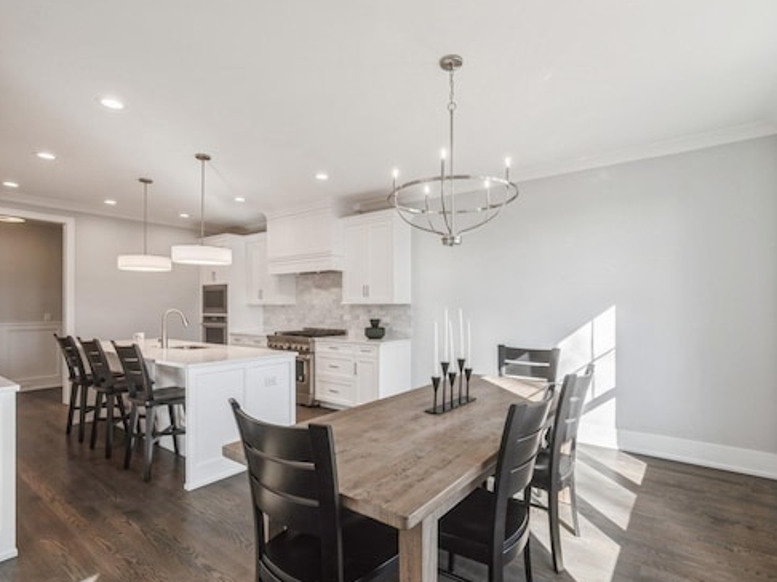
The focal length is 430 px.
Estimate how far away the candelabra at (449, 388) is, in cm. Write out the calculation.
Opposite edges: (443, 361), (443, 414)
True size ≈ 28.0 cm
Size in pixels = 414 - 361 = 53 px
Distance from the camera = focal length · true size / size in pixels = 430 · 28.0 / 53 = 227.2 cm
